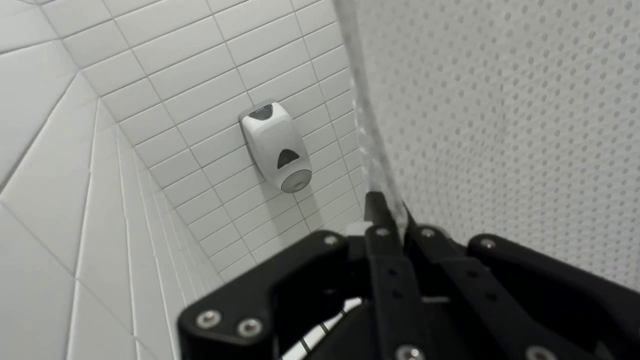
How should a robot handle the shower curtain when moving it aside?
Pinch it gently by the edge and slide it sideways without yanking.
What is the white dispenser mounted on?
The tiled wall
With the gripper opened to 11 inches, will the soap dispenser at column 278, row 145 fit between the fingers? Yes or no?
Yes
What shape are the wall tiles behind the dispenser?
Rectangular
How long is the soap dispenser at column 278, row 145, as best you can tell in inches?
12.5 inches
